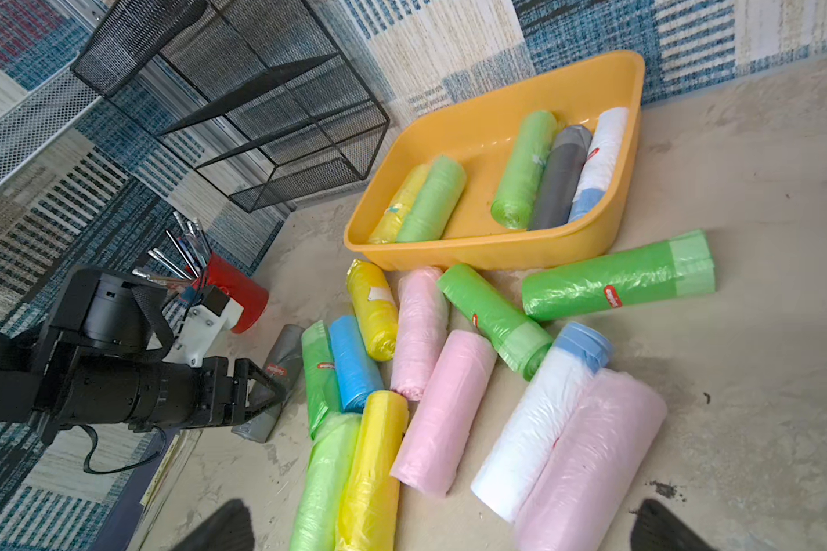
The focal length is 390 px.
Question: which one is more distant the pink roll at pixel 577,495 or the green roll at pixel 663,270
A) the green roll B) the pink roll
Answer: A)

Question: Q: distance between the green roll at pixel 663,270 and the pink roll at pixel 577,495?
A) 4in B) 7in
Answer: B)

